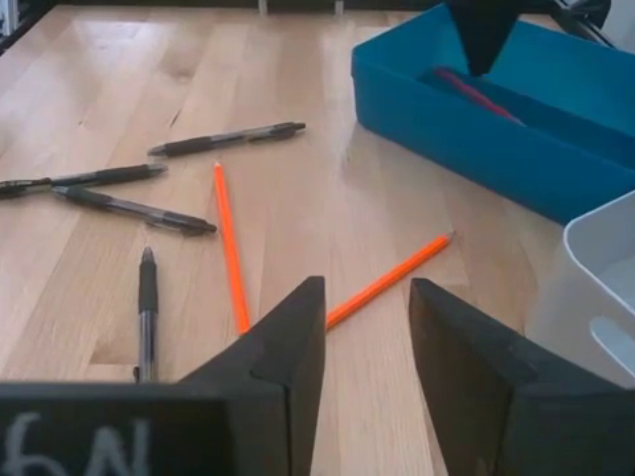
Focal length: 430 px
the point at (401, 369) depth value - 25 cm
direct distance the point at (458, 158)–the point at (401, 369) - 19 cm
depth at the point at (467, 128) - 33 cm
camera-to-point at (343, 221) distance - 33 cm
camera depth of the point at (458, 158) - 36 cm
the point at (114, 181) distance from lens - 35 cm
camera distance difference the point at (114, 49) vs the point at (472, 296) - 24 cm
